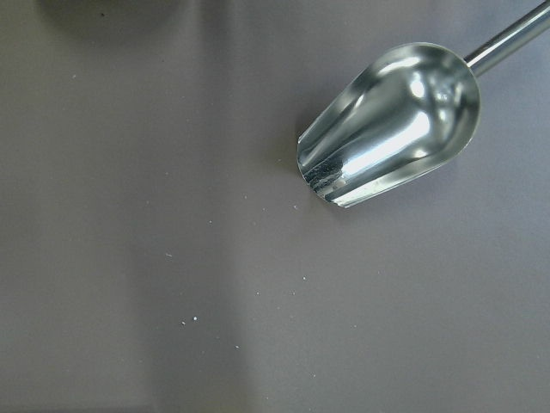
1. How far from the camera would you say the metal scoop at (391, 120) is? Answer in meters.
The depth is 0.315 m.
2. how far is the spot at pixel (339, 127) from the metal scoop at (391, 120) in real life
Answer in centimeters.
Roughly 4.1 cm.
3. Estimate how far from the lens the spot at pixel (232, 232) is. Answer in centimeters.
34.8 cm or so.
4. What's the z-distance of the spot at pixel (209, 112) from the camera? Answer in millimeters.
Maybe 345 mm.
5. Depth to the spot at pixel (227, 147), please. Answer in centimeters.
About 34.6 cm.
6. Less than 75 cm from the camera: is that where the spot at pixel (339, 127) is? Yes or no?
Yes
